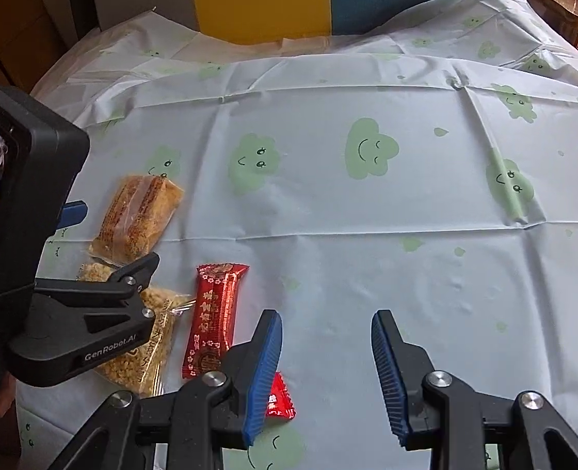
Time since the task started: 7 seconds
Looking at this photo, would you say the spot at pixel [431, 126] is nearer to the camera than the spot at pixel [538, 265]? no
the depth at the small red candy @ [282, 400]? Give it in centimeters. Its depth is about 16.5 centimeters.
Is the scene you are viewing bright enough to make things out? Yes, it's evenly lit and clear
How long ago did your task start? Your task started 7 seconds ago.
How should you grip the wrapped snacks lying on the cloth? Gently, without crushing them
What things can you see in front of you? Wrapped snacks, a patterned cloth and gripper parts
